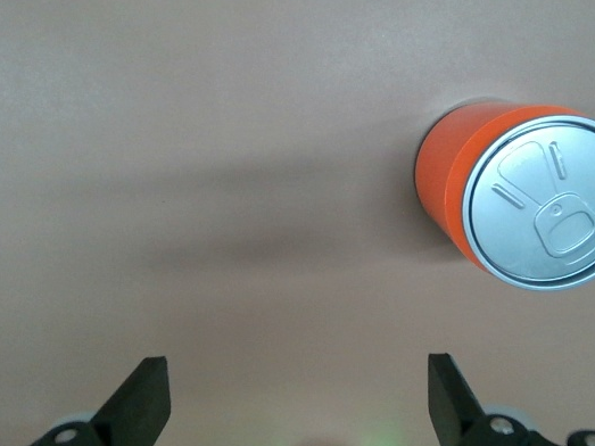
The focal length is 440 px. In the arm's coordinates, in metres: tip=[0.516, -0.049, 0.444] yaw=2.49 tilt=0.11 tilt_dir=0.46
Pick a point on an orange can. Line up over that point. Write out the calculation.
Orange can: pixel (534, 188)
Going straight down, the gripper lands at: (333, 173)
Error right in the picture ≈ 0.187 m
Error up in the picture ≈ 0.017 m (as if seen from straight overhead; perspective puts the point's pixel below the landing spot)
Picture right, in the arm's axes = (cos(yaw), sin(yaw)) = (cos(2.49), sin(2.49)) = (-0.795, 0.606)
Picture up, in the arm's axes = (-sin(yaw), cos(yaw)) = (-0.606, -0.795)
Move = error right · picture right + error up · picture up = 0.187 · (-0.795, 0.606) + 0.017 · (-0.606, -0.795) = (-0.159, 0.100) m
Goal = tip + move = (0.516, -0.049) + (-0.159, 0.100) = (0.357, 0.051) m
Length of the move = √((-0.159)² + 0.100²) = 0.188 m
Already lined up (within 0.02 m)? 0.188 ≥ 0.02, so no
